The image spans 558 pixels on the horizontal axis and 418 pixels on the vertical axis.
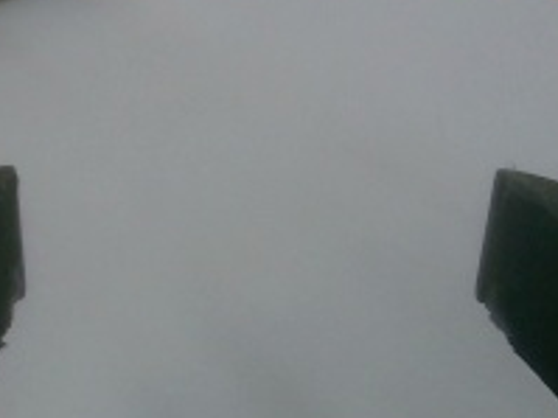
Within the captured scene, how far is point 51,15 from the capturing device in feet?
1.16

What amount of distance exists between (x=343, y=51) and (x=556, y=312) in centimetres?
27.1

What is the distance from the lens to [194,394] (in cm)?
20.2

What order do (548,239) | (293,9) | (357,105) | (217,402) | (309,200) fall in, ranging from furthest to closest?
(293,9) → (357,105) → (309,200) → (217,402) → (548,239)

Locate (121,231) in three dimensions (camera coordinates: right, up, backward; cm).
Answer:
(-6.5, -0.9, -24.6)

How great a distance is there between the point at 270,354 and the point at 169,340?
3.5 centimetres

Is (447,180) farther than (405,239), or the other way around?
(447,180)

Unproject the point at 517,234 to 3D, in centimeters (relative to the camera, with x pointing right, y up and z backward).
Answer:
(3.3, -0.3, -9.1)

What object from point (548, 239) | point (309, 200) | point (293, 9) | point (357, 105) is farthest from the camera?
point (293, 9)

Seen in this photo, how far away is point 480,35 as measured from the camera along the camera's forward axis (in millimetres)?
352

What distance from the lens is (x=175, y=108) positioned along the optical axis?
0.30 metres

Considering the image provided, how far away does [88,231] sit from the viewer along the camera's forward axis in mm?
245

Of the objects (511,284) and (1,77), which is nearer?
(511,284)

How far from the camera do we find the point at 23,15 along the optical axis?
0.35 m

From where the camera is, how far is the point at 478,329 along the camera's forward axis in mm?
224

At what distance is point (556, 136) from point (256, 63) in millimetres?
149

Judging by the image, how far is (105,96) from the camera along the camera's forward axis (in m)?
0.30

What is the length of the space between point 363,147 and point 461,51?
0.10 meters

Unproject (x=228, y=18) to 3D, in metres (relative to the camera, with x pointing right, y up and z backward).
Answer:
(-0.030, 0.115, -0.358)

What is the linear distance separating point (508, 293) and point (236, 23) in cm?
29.2

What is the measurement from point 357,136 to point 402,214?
0.05 metres

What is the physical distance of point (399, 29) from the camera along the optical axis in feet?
1.16

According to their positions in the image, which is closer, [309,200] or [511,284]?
[511,284]
